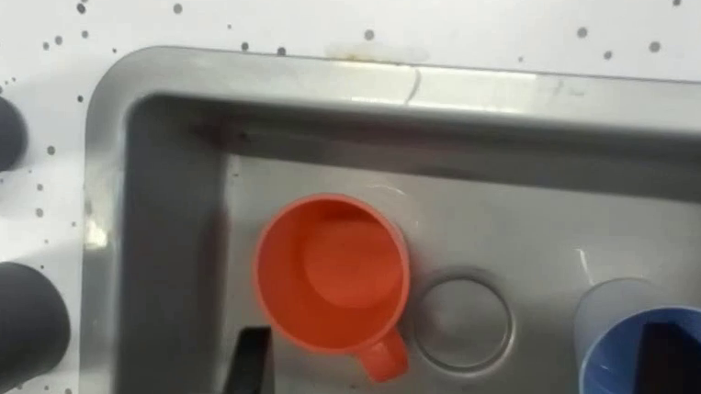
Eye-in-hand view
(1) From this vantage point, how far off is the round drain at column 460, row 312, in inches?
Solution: 10.9 in
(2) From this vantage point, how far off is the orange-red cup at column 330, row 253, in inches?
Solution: 11.1 in
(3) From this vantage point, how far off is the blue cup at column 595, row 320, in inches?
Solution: 8.7 in
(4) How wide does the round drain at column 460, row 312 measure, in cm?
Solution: 4.0 cm
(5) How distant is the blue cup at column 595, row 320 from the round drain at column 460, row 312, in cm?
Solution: 6.6 cm
